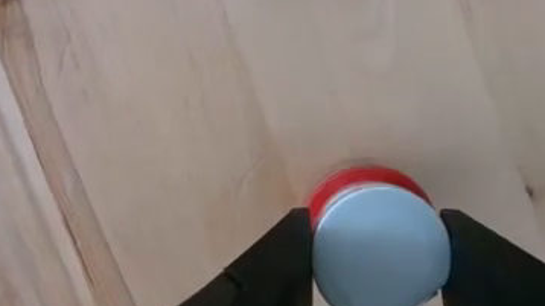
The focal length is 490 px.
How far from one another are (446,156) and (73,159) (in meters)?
0.149

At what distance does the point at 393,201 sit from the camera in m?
0.098

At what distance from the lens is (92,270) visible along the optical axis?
202 mm

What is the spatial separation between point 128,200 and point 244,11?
0.288 ft

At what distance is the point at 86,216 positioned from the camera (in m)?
0.202

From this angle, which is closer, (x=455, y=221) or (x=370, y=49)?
(x=455, y=221)

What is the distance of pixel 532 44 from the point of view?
0.194 meters

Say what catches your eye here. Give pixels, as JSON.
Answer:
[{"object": "red paint bottle", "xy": [364, 183]}]

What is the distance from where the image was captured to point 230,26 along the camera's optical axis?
0.657ft

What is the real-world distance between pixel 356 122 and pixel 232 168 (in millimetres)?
53

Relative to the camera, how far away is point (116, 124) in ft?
0.663

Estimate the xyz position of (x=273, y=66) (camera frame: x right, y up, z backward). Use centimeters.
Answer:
(0.1, 3.5, -19.9)

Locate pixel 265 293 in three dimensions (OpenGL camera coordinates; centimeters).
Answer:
(-0.1, -2.0, -6.9)

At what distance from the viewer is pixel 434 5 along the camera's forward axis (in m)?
0.196

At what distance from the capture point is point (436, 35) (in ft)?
0.644

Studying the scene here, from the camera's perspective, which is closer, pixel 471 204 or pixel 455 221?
pixel 455 221

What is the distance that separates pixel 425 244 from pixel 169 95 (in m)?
0.134

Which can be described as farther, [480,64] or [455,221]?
[480,64]
